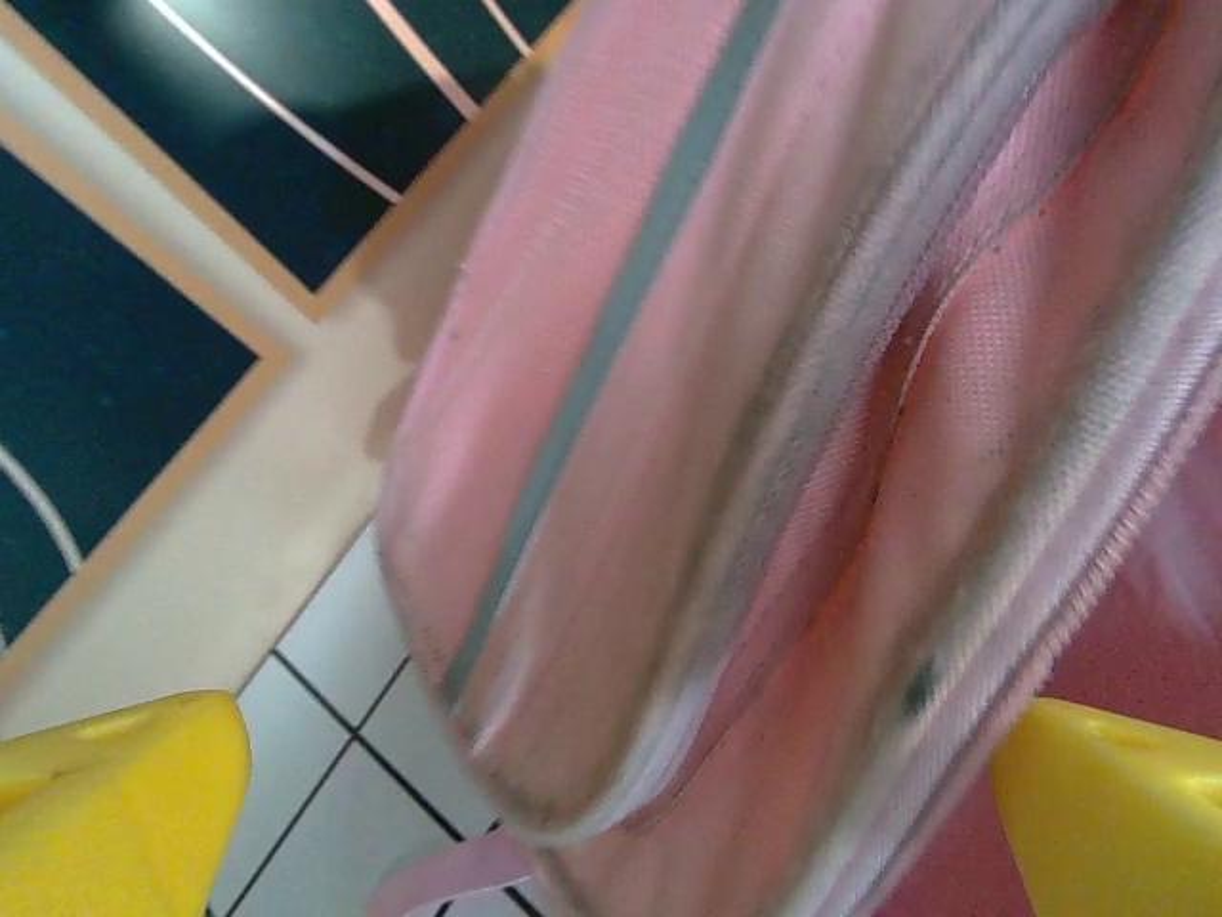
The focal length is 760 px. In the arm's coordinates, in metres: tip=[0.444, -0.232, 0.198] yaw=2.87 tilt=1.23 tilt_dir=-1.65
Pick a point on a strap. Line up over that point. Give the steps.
Strap: at (493, 860)
Where the gripper would land: below the picture
Gap right in the picture ≈ -0.150 m
Gap up in the picture ≈ 0.041 m
Picture right, in the arm's axes = (cos(yaw), sin(yaw)) = (cos(2.87), sin(2.87)) = (-0.963, 0.268)
Picture up, in the arm's axes = (-sin(yaw), cos(yaw)) = (-0.268, -0.963)
Move = gap right × picture right + gap up × picture up = -0.150 × (-0.963, 0.268) + 0.041 × (-0.268, -0.963) = (0.133, -0.080) m
Goal = tip + move = (0.444, -0.232) + (0.133, -0.080) = (0.577, -0.312) m
Length of the move = √(0.133² + (-0.080)²) = 0.155 m
Lined up before moving (within 0.02 m)? 0.155 ≥ 0.02, so no
